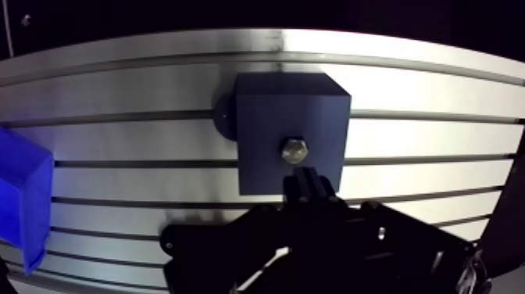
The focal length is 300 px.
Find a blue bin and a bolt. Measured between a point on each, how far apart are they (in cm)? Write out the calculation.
Blue bin: at (26, 159), depth ≈ 24.5 cm
Bolt: at (294, 152), depth ≈ 19.3 cm
Offset across the image ≈ 25.9 cm
Depth offset = 24.5 - 19.3 = 5.2 cm
Straight-line distance = sqrt(offset across the image^2 + depth offset^2) = sqrt(25.9^2 + 5.2^2) = 26.4 cm
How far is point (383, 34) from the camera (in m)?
0.232
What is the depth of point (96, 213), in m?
0.313
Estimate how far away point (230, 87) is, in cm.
25.0
